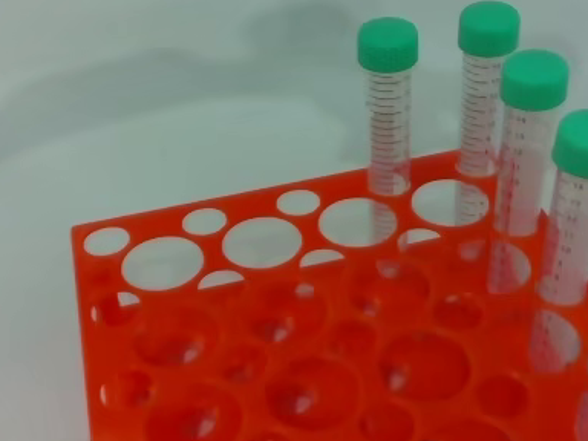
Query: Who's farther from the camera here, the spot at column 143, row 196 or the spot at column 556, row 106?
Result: the spot at column 143, row 196
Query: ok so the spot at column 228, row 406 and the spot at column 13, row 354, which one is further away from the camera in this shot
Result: the spot at column 13, row 354
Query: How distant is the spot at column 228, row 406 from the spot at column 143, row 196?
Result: 0.191 m
